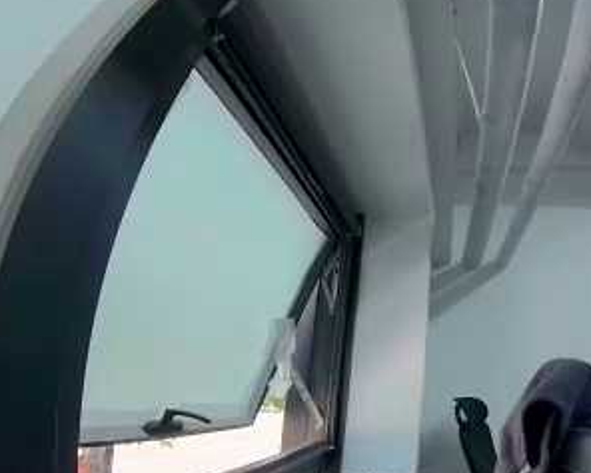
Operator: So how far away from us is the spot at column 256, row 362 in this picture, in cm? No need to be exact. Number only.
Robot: 98
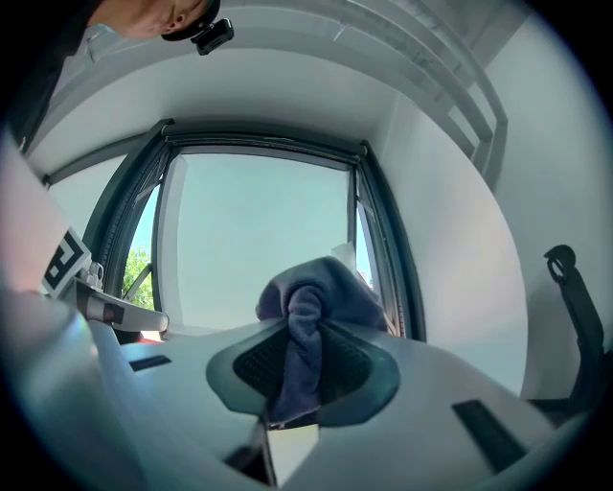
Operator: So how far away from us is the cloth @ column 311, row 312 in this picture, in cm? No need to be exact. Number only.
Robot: 9
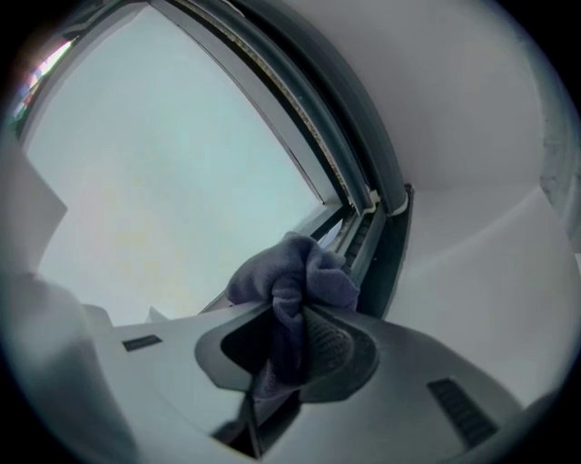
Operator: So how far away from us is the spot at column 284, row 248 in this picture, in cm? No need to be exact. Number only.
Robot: 11
